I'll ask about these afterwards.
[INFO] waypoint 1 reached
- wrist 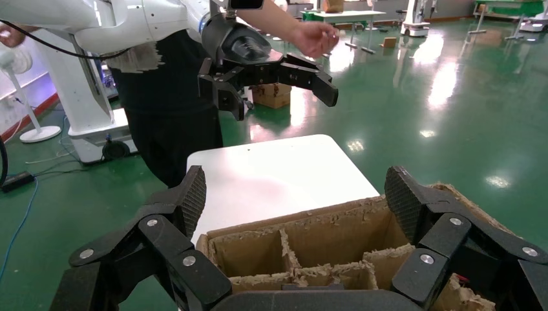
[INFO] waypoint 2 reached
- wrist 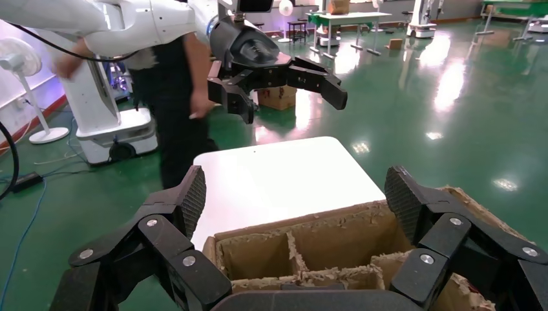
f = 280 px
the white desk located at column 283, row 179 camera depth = 3.0 ft.
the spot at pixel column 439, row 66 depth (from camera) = 12.5 ft.
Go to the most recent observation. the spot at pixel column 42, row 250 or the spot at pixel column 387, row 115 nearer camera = The spot at pixel column 42, row 250.
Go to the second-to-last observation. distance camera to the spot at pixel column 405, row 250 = 1.2 ft.
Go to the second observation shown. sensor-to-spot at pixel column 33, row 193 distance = 6.3 ft.
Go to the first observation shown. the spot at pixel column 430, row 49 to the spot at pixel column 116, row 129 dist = 15.1 ft.
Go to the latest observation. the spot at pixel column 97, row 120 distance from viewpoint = 7.0 ft.
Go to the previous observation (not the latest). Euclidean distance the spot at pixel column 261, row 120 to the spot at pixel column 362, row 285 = 7.7 ft.
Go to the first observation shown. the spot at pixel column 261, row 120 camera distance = 8.7 ft.
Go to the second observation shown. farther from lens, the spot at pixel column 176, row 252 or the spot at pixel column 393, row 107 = The spot at pixel column 393, row 107.
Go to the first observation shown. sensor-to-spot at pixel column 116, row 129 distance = 7.1 ft.
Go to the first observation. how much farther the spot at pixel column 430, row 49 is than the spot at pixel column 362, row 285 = 13.4 ft.
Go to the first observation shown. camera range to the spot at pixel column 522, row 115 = 8.4 ft.
